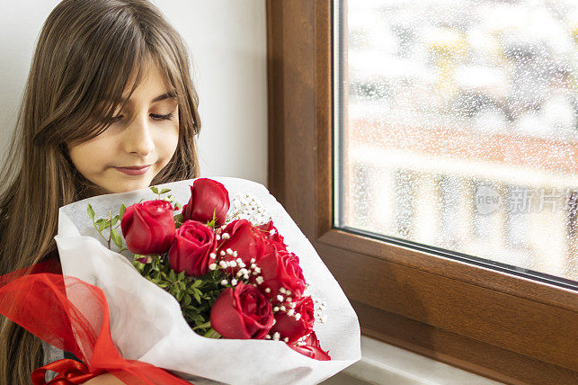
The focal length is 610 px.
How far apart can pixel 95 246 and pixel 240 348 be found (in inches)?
8.5

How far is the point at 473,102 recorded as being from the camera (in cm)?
101

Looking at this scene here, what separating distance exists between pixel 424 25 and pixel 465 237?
1.23 feet

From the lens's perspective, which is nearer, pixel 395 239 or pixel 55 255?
pixel 55 255

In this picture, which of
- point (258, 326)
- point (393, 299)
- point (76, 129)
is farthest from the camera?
point (393, 299)

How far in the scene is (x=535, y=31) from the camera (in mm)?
920

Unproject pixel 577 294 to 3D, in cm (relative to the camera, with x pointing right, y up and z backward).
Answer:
(44, -15, -90)

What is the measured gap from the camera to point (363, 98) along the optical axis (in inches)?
46.1

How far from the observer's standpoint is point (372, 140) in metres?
1.16

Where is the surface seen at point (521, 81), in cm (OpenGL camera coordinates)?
(37, 17, -95)

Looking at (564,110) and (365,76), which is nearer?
(564,110)

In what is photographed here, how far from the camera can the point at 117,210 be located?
2.80 ft

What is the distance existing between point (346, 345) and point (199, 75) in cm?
61

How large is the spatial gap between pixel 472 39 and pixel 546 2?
129 millimetres

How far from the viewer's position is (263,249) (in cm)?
73

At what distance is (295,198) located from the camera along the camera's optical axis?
1.29 m

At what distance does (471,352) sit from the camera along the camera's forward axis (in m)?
1.05

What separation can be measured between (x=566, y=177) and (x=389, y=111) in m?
0.35

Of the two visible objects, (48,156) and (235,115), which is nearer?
(48,156)

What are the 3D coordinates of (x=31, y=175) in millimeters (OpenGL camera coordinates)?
(-386, 25, -930)

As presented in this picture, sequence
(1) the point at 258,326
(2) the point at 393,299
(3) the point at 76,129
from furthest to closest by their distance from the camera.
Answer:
(2) the point at 393,299 > (3) the point at 76,129 > (1) the point at 258,326

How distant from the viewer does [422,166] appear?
1.09 m

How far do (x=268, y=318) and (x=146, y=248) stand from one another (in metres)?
0.16
